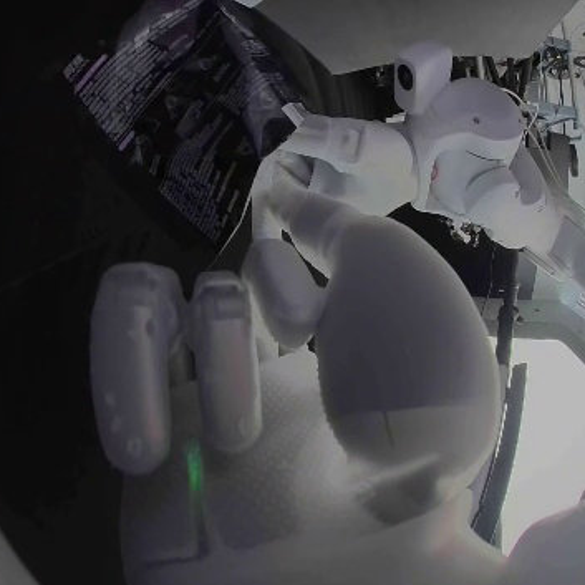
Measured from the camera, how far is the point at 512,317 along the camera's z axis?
42.7cm

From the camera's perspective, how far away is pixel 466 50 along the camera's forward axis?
0.980ft

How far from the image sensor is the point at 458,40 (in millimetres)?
276

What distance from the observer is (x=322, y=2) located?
0.809ft

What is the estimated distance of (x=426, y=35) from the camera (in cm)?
29.5

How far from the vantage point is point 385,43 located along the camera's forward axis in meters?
0.356

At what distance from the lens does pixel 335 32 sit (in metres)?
0.332
